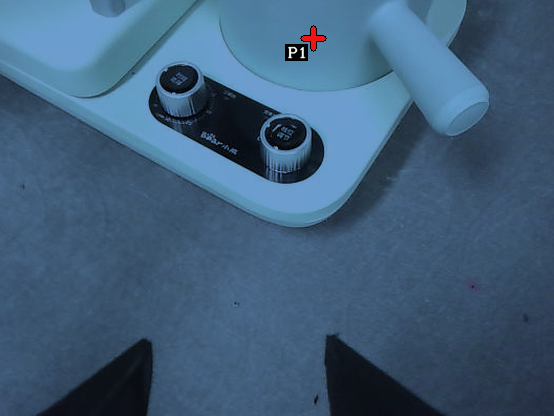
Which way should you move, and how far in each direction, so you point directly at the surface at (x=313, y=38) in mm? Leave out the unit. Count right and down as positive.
(+47, -82)
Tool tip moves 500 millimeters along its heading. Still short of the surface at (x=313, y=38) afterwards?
no
